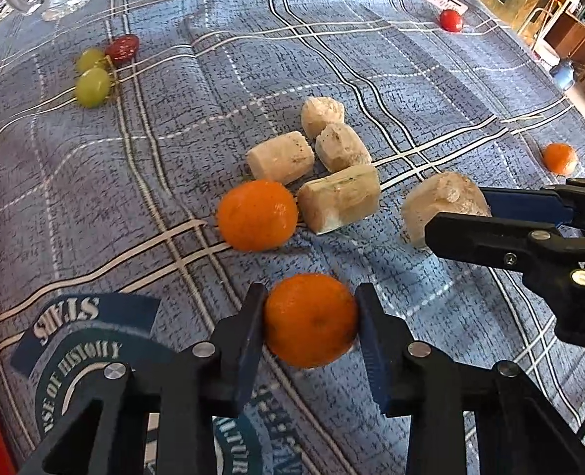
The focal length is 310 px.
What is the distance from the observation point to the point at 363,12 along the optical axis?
0.254 metres

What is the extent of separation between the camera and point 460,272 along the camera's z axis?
0.156m

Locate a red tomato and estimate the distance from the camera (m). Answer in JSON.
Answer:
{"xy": [450, 20], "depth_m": 0.259}

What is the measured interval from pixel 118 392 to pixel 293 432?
0.276ft

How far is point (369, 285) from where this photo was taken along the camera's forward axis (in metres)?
0.115

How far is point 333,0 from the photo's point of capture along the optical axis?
0.818ft

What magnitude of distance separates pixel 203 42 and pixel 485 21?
391mm

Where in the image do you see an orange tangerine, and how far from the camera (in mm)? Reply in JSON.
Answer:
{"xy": [311, 320], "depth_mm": 100}

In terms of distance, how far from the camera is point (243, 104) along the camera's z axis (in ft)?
0.582

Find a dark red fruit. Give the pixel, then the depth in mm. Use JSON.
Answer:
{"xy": [123, 48], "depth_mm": 172}

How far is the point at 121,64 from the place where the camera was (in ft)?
0.589

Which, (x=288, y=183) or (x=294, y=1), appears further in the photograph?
(x=294, y=1)

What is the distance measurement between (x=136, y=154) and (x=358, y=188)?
12.1 cm

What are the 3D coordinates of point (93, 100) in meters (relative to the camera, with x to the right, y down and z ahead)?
(-0.137, -0.089, 0.160)

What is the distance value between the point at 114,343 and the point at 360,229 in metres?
0.137

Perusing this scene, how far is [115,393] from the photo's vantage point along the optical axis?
0.061 meters

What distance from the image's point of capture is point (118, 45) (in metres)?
0.170

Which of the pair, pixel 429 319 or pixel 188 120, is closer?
pixel 429 319

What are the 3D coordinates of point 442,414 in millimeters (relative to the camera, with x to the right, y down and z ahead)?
(32, 40, 54)
